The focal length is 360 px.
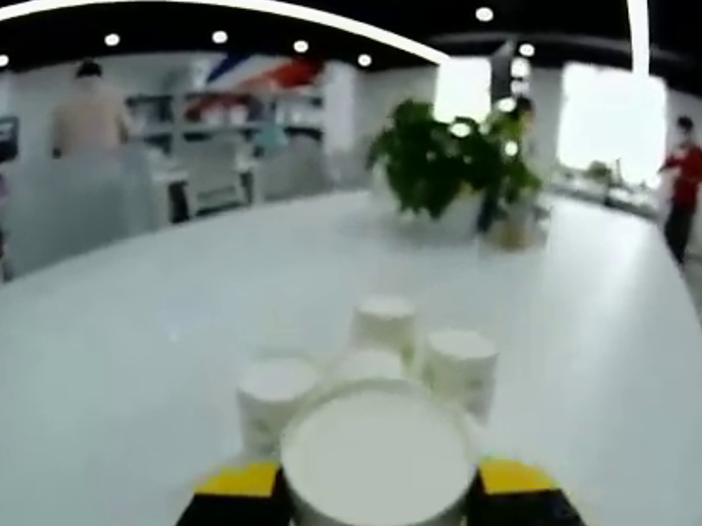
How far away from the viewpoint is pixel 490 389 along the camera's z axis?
0.236 m

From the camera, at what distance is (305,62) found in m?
5.292

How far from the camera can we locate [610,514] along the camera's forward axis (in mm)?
161

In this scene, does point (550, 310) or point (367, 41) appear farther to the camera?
point (367, 41)

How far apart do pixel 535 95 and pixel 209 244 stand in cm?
530.6

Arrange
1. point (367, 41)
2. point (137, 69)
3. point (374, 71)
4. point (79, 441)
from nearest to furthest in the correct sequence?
point (79, 441) → point (137, 69) → point (367, 41) → point (374, 71)

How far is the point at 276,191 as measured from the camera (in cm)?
303.1

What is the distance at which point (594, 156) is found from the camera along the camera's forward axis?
13.258 feet

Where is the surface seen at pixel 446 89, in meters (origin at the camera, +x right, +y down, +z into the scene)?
(1.449, -2.766, 5.180)

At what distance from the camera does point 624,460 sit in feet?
0.672

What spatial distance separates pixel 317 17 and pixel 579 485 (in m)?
4.705

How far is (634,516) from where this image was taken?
0.498 ft

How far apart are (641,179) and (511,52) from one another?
3.439 m

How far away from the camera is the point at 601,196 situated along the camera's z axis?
8.115 ft

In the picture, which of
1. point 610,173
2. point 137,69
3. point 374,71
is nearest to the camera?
point 610,173

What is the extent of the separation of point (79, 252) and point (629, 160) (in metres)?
5.452

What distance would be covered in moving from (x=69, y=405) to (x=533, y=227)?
0.877m

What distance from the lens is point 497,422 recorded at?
270 millimetres

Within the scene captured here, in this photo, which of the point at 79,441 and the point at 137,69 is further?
the point at 137,69

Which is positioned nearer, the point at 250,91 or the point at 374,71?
the point at 250,91

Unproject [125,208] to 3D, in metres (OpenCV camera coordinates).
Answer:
(-0.604, -0.164, 0.843)

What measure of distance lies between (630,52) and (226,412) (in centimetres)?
522.9

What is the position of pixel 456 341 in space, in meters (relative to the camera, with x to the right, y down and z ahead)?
(0.073, 0.054, 0.243)
